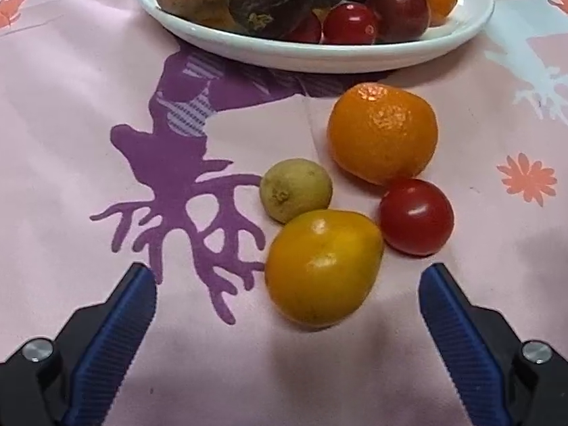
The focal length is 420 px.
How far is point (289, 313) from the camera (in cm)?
12.5
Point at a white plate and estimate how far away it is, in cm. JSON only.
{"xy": [422, 53], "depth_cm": 19.8}
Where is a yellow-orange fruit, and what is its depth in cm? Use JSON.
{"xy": [324, 266], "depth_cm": 12.3}
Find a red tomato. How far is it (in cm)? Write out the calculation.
Pixel: (416, 215)
Edge pixels: (400, 252), (430, 183)
Size in pixels = √((430 - 400)² + (252 - 183)²) = 75 px
Real size ≈ 2.9 cm
Depth = focal length × real size / size in pixels = 420 × 2.9 / 75 = 16.2 cm
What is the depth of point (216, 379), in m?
0.126
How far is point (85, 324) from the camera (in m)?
0.083
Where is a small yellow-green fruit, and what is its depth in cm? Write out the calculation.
Pixel: (295, 190)
Edge pixels: (261, 201), (328, 175)
Size in pixels = √((328 - 261)² + (201 - 175)²) = 72 px
Real size ≈ 2.8 cm
Depth = focal length × real size / size in pixels = 420 × 2.8 / 72 = 16.3 cm
